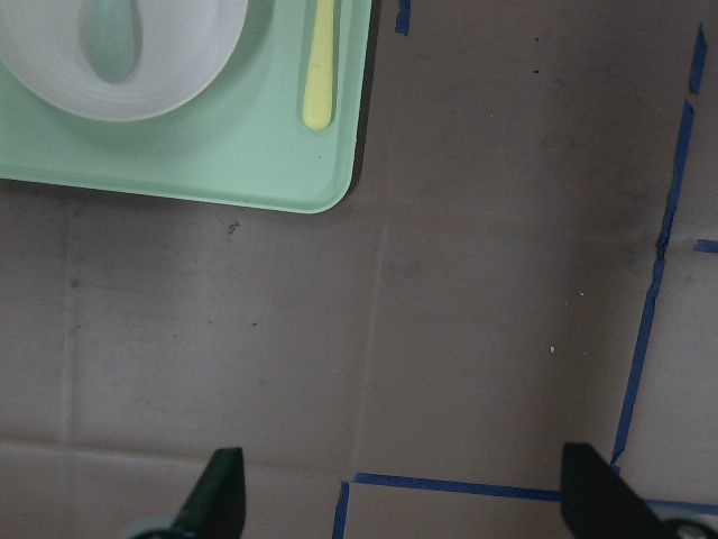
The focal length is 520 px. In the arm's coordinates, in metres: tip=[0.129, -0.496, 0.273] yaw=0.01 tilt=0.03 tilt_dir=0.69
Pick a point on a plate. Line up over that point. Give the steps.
Plate: at (192, 79)
Where the gripper would land: (369, 308)
Error right in the image ≈ -0.133 m
Error up in the image ≈ 0.184 m
Image right, in the arm's axes = (cos(yaw), sin(yaw)) = (cos(0.01), sin(0.01)) = (1.000, 0.010)
Image up, in the arm's axes = (-sin(yaw), cos(yaw)) = (-0.010, 1.000)
Move = error right × image right + error up × image up = -0.133 × (1.000, 0.010) + 0.184 × (-0.010, 1.000) = (-0.135, 0.183) m
Goal = tip + move = (0.129, -0.496) + (-0.135, 0.183) = (-0.006, -0.313) m
Length of the move = √((-0.135)² + 0.183²) = 0.227 m
Lined up already (within 0.02 m)? 0.227 ≥ 0.02, so no
